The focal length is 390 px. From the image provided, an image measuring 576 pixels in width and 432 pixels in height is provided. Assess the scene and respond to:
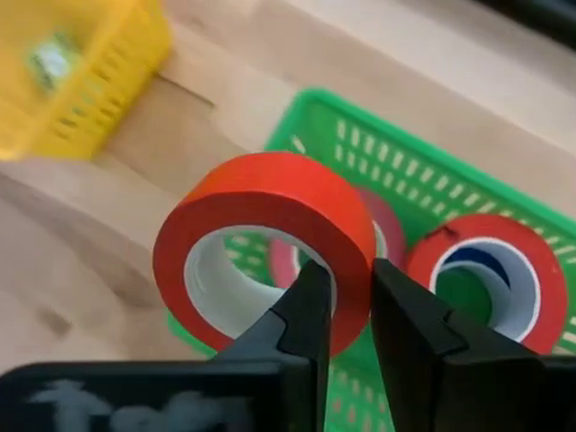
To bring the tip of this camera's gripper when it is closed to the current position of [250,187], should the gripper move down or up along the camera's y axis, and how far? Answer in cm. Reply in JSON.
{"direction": "up", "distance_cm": 2.5}

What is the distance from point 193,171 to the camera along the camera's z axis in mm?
224

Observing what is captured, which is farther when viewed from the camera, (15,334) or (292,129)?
(15,334)

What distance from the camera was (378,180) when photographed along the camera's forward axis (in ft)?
0.641

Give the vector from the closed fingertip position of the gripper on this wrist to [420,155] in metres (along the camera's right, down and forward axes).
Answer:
(0.034, -0.043, 0.044)

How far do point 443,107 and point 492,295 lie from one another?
0.103 m

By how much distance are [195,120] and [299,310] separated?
7.07 inches

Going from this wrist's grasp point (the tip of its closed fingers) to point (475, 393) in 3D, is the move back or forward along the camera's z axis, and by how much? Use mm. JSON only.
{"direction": "back", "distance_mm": 58}

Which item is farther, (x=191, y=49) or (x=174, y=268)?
(x=191, y=49)

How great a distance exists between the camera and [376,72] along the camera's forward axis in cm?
21.7

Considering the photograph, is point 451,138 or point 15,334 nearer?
point 451,138

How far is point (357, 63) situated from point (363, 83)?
13 mm

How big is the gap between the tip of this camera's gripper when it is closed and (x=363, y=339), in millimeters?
99

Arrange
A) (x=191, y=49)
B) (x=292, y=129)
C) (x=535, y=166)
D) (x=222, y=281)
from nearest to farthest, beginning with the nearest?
(x=222, y=281) < (x=292, y=129) < (x=535, y=166) < (x=191, y=49)

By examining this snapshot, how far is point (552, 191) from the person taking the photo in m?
0.191

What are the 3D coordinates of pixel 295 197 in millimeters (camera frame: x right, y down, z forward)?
(2, -4, 92)

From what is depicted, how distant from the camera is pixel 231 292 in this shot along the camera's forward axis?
12.4 centimetres

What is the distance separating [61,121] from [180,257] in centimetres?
12.2

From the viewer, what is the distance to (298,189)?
3.77 inches

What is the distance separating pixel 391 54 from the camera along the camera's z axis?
0.217 meters

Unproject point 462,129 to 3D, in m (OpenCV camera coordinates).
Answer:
(0.095, -0.047, 0.204)

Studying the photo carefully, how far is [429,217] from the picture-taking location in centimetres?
19.4

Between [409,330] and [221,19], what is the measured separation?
22.4 centimetres

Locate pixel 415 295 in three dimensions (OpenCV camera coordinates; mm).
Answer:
(27, 17, 81)

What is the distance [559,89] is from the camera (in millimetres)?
199

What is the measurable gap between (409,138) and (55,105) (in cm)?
15.2

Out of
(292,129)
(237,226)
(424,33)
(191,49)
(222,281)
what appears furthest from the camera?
(191,49)
